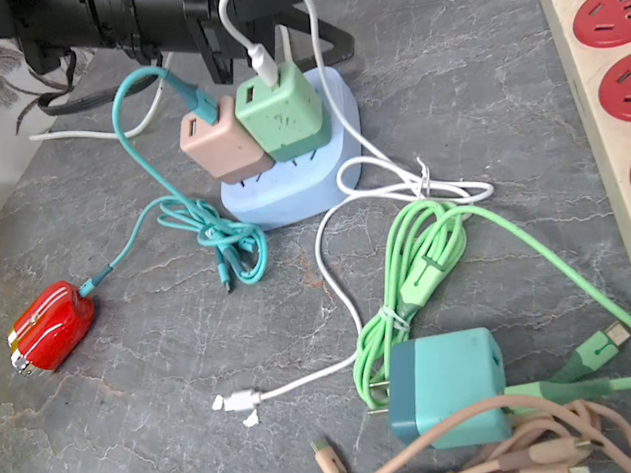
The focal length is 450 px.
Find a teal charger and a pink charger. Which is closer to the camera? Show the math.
Teal charger: pixel (446, 386), depth ~ 18.2 cm
Pink charger: pixel (222, 142), depth ~ 27.0 cm
Comparison: 18.2 < 27.0
Answer: teal charger
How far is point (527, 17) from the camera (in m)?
0.284
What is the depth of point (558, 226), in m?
0.223
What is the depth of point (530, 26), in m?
0.279
